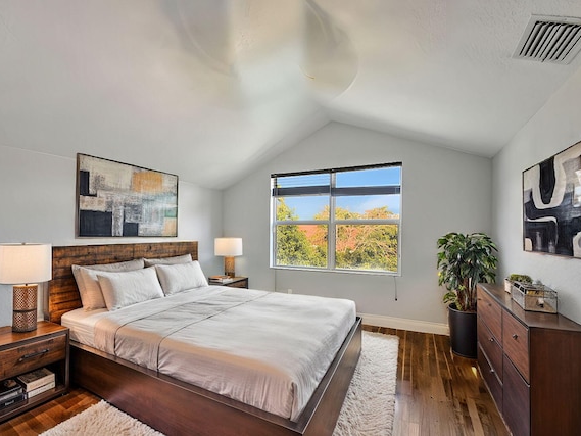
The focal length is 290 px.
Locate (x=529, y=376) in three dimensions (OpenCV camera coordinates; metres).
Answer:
(1.32, 0.88, 1.66)

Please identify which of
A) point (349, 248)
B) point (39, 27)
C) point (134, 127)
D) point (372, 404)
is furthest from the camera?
point (349, 248)

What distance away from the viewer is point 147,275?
123 inches

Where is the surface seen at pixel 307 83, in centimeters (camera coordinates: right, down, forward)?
(18, -142, 310)

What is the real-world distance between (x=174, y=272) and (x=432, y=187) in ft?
11.3

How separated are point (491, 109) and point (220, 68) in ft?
7.63

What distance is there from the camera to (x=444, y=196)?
12.7ft

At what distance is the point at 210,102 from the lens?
2972 millimetres

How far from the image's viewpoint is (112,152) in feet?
10.2

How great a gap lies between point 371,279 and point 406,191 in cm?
132

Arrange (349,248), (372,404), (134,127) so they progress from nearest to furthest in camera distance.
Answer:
(372,404) → (134,127) → (349,248)

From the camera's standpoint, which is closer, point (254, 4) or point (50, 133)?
point (254, 4)

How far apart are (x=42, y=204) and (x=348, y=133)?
3.77 metres

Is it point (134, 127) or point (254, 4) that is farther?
point (134, 127)

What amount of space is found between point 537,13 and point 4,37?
2.87 meters

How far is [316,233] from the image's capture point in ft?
15.3

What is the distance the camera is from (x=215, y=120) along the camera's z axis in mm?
3316

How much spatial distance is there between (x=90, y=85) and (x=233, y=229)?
3220 mm

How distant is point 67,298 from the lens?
2.77m

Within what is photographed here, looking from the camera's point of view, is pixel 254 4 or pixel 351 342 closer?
pixel 254 4

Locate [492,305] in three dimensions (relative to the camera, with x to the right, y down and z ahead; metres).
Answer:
(1.65, 0.72, 2.44)

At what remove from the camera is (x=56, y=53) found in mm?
1891

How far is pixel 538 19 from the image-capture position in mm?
1437
